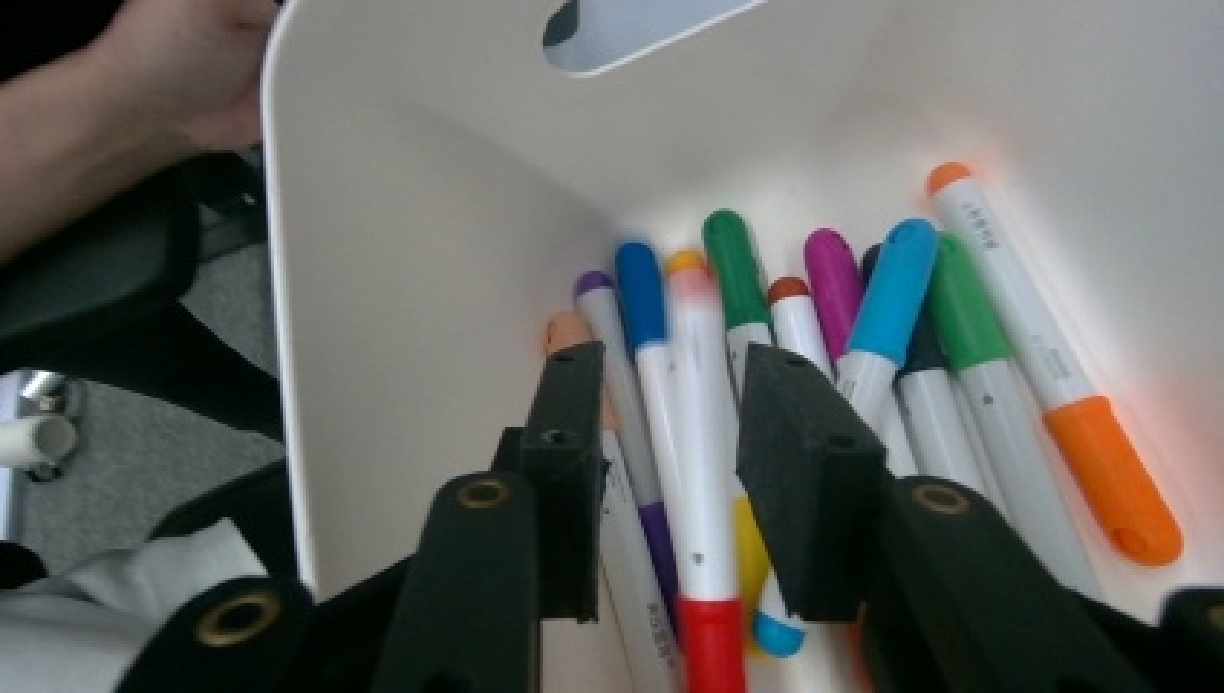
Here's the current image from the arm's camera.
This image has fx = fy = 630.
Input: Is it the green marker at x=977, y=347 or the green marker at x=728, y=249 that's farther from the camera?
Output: the green marker at x=728, y=249
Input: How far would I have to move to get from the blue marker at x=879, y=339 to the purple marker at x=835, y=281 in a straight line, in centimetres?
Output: 2.9 cm
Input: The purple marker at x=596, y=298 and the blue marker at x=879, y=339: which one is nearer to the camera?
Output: the blue marker
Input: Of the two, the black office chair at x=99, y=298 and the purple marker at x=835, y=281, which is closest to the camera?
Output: the purple marker
